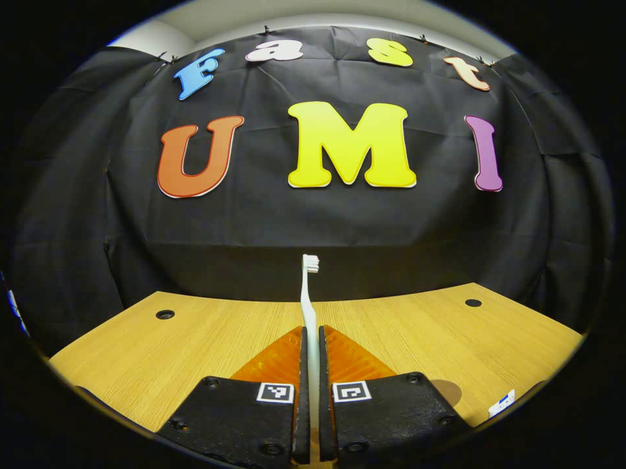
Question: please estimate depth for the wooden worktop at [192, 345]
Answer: 30.9 centimeters

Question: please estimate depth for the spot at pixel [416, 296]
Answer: 55.7 centimeters

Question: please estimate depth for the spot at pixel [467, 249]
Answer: 54.8 centimeters

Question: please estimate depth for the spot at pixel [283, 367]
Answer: 9.1 centimeters

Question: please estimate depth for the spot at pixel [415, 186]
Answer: 53.9 centimeters

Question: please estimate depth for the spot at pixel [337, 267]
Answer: 54.5 centimeters

